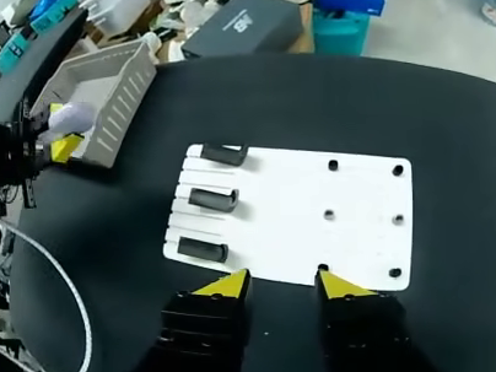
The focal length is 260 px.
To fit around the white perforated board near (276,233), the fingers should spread 16 centimetres.
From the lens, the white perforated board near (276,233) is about 29 centimetres away.
